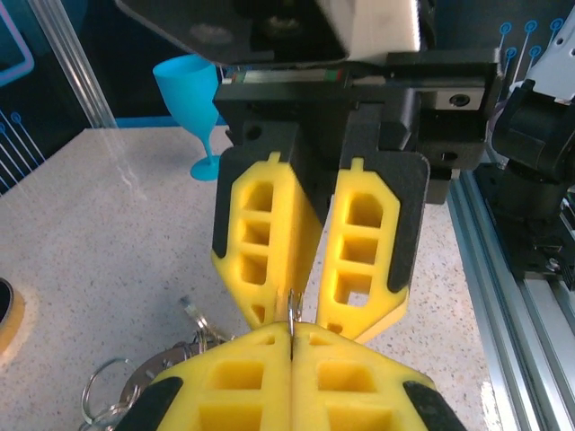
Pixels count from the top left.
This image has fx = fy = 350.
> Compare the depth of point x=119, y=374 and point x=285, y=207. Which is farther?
point x=119, y=374
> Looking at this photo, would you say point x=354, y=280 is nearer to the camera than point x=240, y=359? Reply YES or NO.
NO
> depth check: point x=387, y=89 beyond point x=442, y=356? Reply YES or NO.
NO
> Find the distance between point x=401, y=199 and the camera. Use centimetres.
9.9cm
